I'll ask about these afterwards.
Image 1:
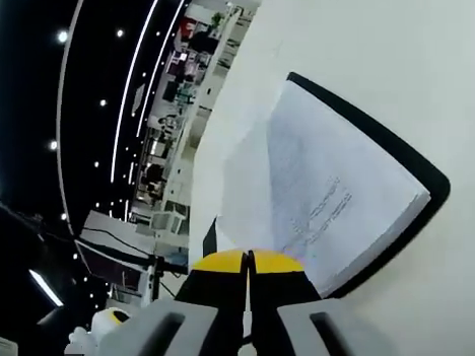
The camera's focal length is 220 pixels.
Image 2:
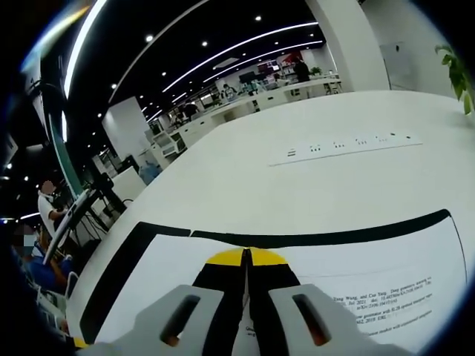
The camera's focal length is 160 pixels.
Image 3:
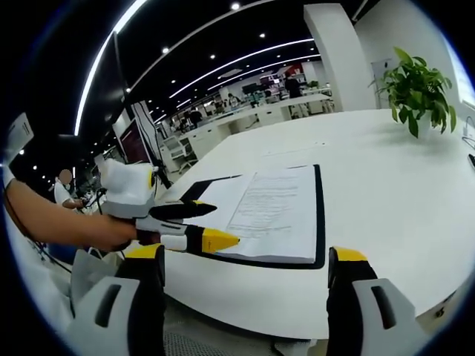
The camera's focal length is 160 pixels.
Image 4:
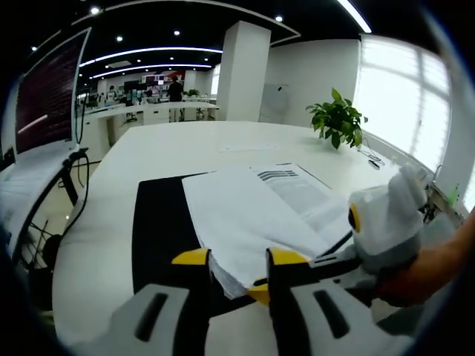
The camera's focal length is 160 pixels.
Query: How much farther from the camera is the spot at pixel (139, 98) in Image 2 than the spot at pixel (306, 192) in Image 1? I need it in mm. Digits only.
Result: 3662
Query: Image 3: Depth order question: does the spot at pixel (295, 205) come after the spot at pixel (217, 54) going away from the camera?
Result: No
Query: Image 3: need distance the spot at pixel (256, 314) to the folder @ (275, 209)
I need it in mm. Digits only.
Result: 217
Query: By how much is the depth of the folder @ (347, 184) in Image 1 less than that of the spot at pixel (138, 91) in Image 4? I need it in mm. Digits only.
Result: 3767
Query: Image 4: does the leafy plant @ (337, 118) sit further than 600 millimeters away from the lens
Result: Yes
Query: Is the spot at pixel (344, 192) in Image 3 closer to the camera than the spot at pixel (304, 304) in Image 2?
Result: No
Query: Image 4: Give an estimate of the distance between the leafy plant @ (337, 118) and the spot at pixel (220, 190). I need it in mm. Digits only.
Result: 822
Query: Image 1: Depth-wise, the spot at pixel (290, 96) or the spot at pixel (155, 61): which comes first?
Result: spot at pixel (290, 96)
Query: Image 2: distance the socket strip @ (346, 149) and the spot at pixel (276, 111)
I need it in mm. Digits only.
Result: 477
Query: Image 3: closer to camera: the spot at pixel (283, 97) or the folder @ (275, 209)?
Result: folder @ (275, 209)
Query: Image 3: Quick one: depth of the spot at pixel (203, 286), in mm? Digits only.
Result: 224
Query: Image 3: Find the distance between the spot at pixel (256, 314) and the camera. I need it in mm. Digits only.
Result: 158
